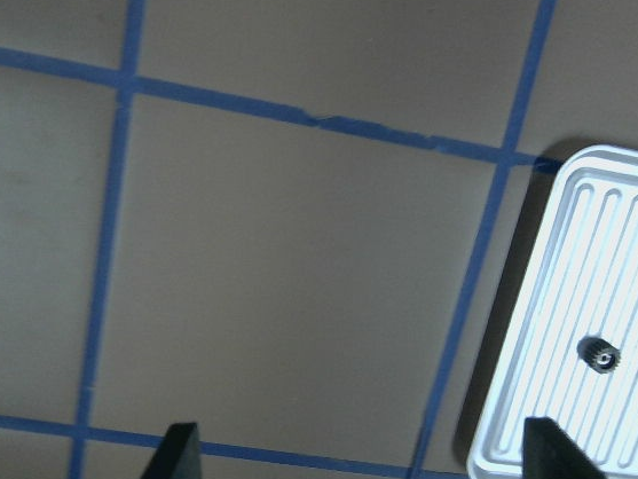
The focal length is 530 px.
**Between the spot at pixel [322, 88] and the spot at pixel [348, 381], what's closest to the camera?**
the spot at pixel [322, 88]

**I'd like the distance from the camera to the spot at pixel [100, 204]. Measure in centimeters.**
33.3cm

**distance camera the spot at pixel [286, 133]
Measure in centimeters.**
33.0cm

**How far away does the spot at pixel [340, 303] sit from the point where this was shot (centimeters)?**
36.1cm

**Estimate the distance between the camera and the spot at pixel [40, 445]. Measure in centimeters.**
37.3cm

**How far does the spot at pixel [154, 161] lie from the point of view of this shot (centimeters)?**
32.8cm

